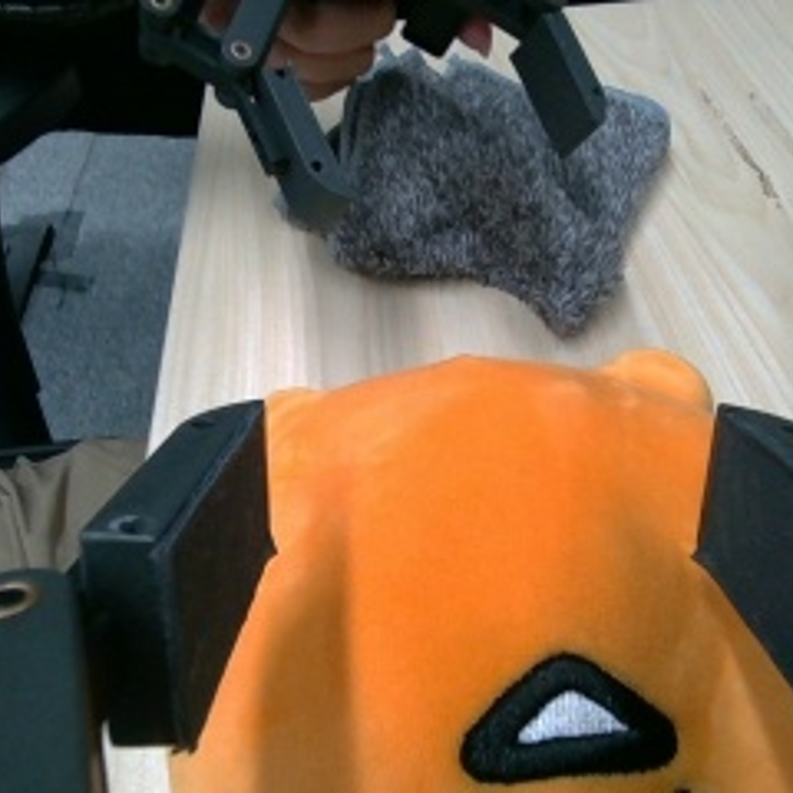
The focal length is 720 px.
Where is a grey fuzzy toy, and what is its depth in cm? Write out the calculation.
Location: (480, 209)
Endpoints: (337, 133), (627, 225)
Apparent size = sqrt((627 - 337)^2 + (225 - 133)^2) = 304 px
Actual size: about 12.5 cm
Distance = focal length * actual size / apparent size = 720 * 12.5 / 304 = 29.6 cm
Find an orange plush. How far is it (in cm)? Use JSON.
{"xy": [497, 639], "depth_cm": 9.7}
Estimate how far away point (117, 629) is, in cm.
6.6
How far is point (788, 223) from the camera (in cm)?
30.7
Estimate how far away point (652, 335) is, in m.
0.269
